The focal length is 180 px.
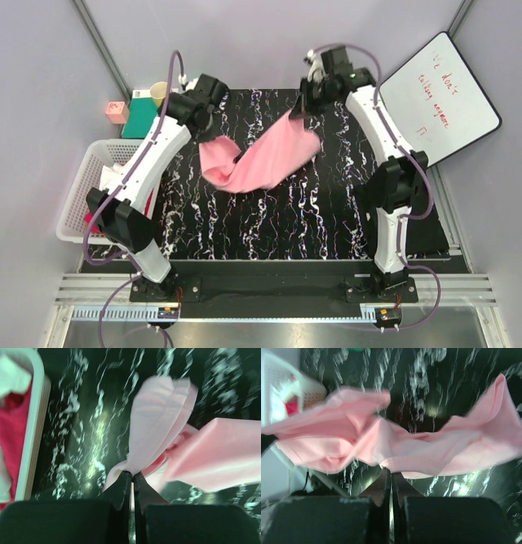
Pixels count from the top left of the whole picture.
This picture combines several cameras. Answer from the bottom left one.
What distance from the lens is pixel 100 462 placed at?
0.378 m

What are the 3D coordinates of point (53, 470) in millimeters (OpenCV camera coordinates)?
(-169, 55, 390)

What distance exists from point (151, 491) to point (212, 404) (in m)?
0.298

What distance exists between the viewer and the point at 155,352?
12.73 inches

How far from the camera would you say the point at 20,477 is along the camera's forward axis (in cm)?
28.1

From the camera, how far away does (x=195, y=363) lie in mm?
322

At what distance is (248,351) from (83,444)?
36.1cm

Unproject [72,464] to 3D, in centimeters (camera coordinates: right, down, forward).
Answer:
(-12.7, 4.1, 38.4)

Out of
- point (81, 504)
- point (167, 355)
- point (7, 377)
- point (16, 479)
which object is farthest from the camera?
point (167, 355)

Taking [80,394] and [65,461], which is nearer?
[80,394]

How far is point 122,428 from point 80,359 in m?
0.153

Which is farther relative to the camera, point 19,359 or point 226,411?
point 226,411

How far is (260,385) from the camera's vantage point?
322 millimetres

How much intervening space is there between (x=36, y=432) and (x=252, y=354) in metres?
0.428

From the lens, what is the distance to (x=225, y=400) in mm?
332

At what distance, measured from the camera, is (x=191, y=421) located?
13.60 inches

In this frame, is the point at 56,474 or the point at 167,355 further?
the point at 56,474

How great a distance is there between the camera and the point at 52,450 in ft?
1.246

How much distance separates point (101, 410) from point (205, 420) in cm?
20.8

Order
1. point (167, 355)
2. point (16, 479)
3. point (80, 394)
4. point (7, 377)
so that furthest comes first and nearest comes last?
point (80, 394), point (167, 355), point (16, 479), point (7, 377)

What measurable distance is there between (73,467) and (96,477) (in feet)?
0.178

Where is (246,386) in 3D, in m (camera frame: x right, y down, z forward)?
(0.221, -0.113, 0.324)

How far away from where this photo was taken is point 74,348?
33.2 centimetres
